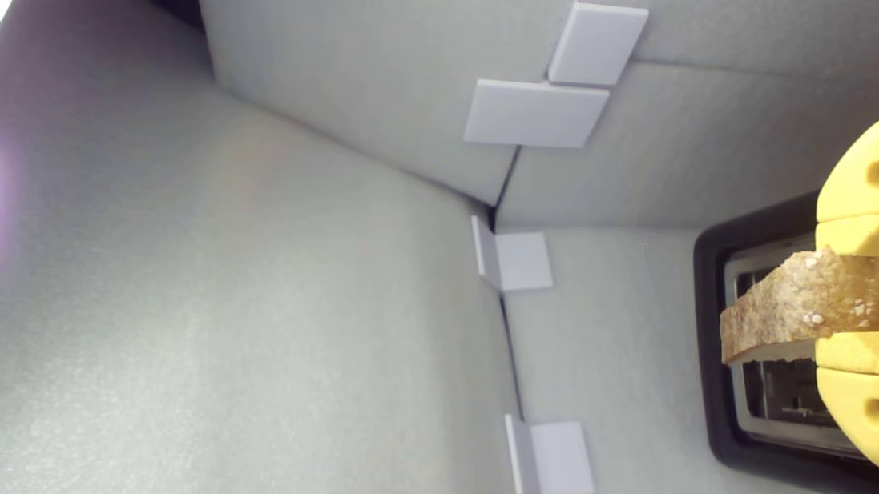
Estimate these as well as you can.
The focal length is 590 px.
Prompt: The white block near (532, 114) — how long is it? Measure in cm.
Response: I'd guess 12.5 cm.

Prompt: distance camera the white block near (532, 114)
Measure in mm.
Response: Approximately 564 mm.

